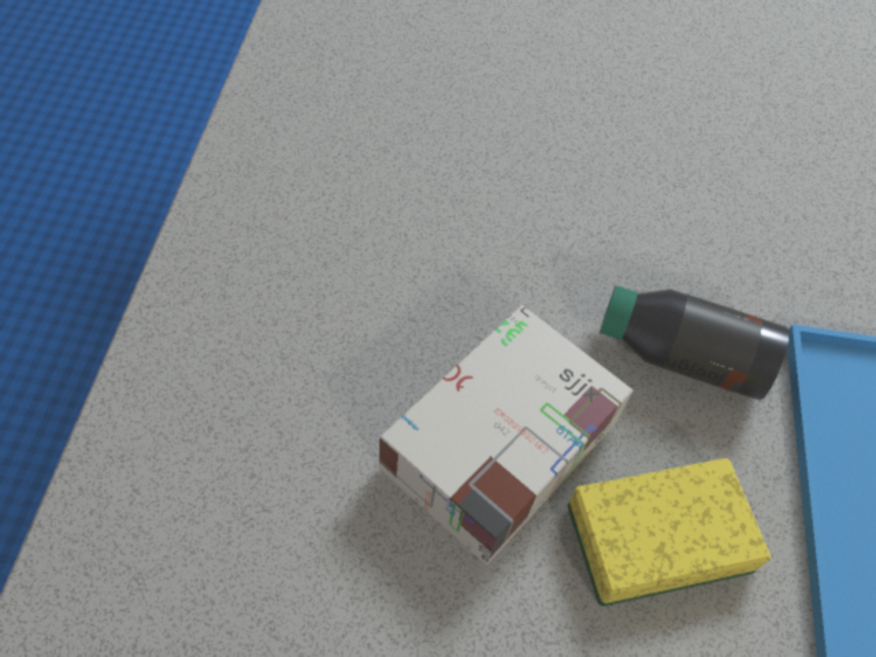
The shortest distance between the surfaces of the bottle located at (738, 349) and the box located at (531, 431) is 3 cm.
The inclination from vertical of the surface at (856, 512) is 90 degrees.
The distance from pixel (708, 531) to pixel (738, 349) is 10 cm.
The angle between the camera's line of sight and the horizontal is 57 degrees.
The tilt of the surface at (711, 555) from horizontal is 0 degrees.
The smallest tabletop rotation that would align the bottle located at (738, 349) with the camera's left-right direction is 20 degrees.
